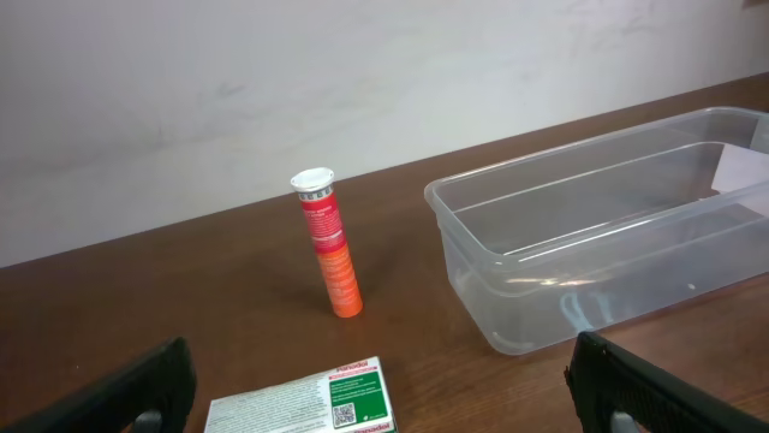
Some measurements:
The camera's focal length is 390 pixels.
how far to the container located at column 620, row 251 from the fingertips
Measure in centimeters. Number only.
21.5

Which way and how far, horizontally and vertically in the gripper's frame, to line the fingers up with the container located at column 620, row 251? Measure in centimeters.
right by 15.0 / down by 5.6

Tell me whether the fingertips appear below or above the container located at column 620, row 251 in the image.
below

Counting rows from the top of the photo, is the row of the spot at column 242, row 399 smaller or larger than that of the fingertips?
larger

